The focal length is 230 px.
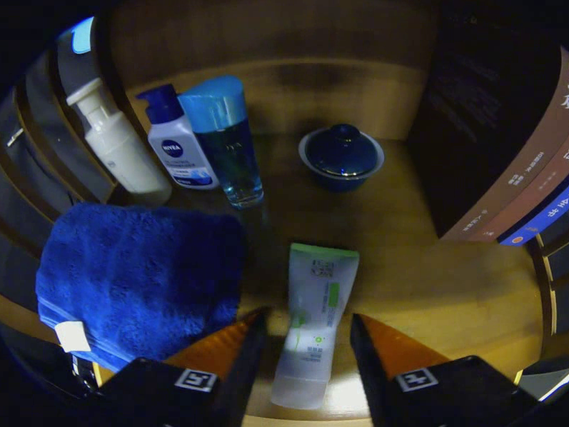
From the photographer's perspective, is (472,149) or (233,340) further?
(472,149)

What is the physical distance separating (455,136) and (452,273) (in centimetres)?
14.2

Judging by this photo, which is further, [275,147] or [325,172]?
[275,147]

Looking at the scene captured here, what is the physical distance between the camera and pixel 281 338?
0.506 ft

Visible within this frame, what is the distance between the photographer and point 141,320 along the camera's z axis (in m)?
0.108

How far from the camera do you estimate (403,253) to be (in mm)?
183

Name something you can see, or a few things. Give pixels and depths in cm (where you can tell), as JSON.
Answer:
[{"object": "wooden countertop", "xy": [433, 280], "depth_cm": 16.3}, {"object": "white squeeze tube", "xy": [313, 318], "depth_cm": 14.3}, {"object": "wooden back panel", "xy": [290, 25]}]

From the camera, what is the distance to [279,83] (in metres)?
0.222

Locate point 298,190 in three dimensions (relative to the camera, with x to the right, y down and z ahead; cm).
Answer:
(1.4, -2.7, 23.9)

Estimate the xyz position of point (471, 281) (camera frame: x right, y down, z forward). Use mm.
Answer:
(169, 70, 154)

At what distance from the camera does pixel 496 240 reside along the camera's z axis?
171 mm

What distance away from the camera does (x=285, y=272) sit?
0.188 m

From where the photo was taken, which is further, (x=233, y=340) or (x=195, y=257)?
(x=195, y=257)

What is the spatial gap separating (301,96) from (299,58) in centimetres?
5.6

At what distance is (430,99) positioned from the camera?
185 mm

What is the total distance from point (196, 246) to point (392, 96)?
26.1 centimetres

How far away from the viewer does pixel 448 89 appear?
0.475 ft

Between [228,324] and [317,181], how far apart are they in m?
0.165
